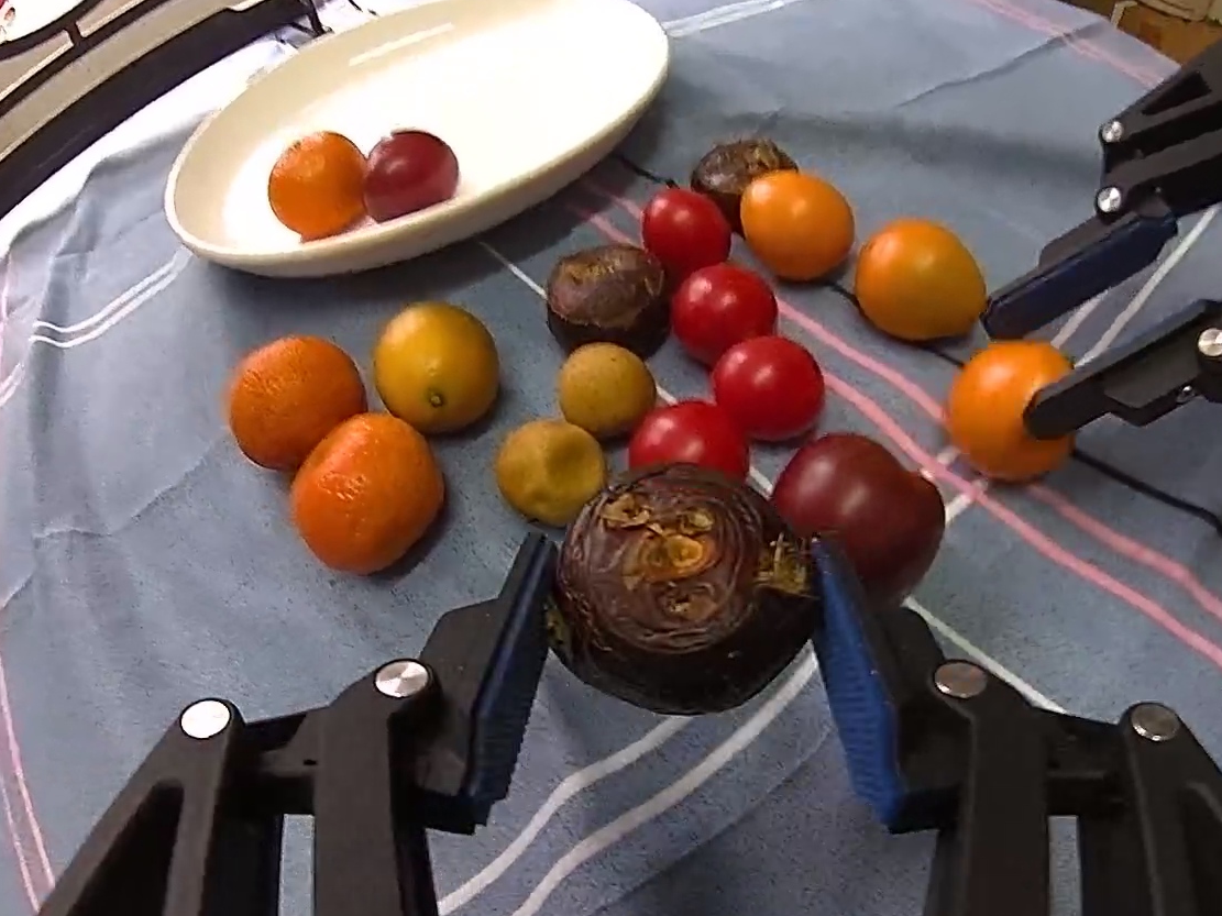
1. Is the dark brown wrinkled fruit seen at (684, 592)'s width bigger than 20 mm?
Yep.
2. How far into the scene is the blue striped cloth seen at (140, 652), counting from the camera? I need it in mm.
143
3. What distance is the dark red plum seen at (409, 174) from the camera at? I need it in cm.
23
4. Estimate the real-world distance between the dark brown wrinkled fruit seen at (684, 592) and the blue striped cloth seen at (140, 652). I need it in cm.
18
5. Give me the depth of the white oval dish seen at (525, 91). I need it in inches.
13
